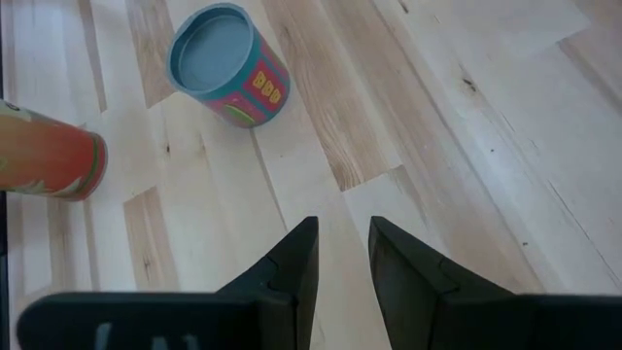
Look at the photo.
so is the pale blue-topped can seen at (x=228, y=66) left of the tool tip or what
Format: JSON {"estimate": true}
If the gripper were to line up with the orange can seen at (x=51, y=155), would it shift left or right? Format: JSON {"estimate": "left"}
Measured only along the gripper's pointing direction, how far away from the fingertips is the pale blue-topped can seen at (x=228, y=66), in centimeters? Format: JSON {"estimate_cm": 11.5}
